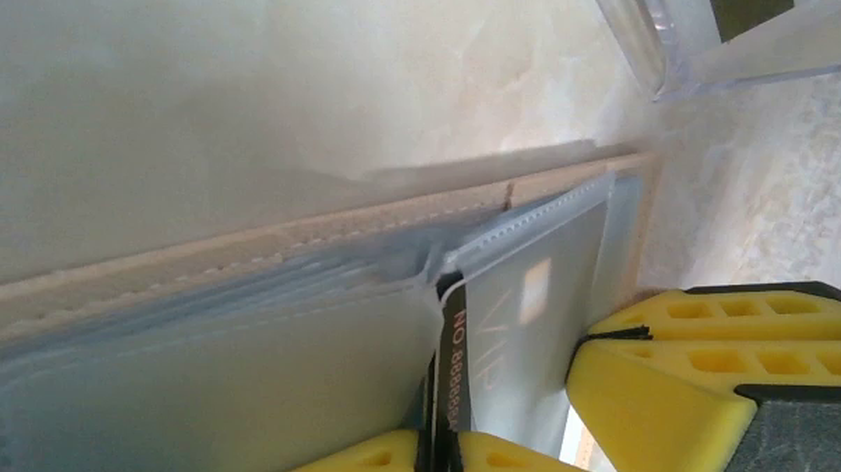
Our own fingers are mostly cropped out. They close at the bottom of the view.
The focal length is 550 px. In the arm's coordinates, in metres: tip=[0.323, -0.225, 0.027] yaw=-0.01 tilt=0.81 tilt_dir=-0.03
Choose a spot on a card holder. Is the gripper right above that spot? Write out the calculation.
Card holder: pixel (210, 391)
Spot straight below the gripper: (442, 456)
Offset right in the picture ≈ -0.032 m
Offset up in the picture ≈ 0.031 m
Picture right, in the arm's axes = (cos(yaw), sin(yaw)) = (cos(-0.01), sin(-0.01)) = (1.000, -0.010)
Picture up, in the arm's axes = (-sin(yaw), cos(yaw)) = (0.010, 1.000)
Move = offset right × picture right + offset up × picture up = -0.032 × (1.000, -0.010) + 0.031 × (0.010, 1.000) = (-0.032, 0.031) m
Target = tip + move = (0.323, -0.225) + (-0.032, 0.031) = (0.291, -0.194) m
Length of the move = √((-0.032)² + 0.031²) = 0.045 m
Lined up (within 0.02 m)? 0.045 ≥ 0.02, so no
